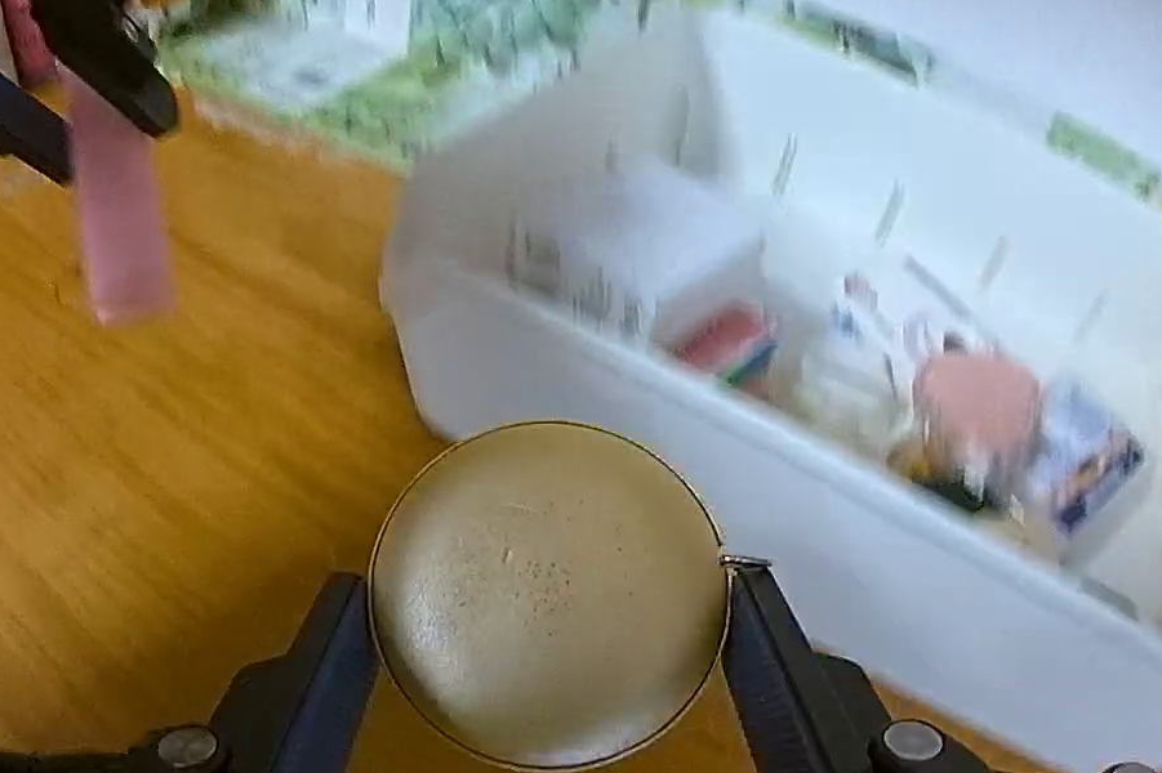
the pink hair roller at (123, 222) observed depth = 17.5 centimetres
the round beige tin at (548, 595) est. width = 5.3 centimetres
nearest to cam (the white bin at (929, 621)|the round beige tin at (548, 595)) = the round beige tin
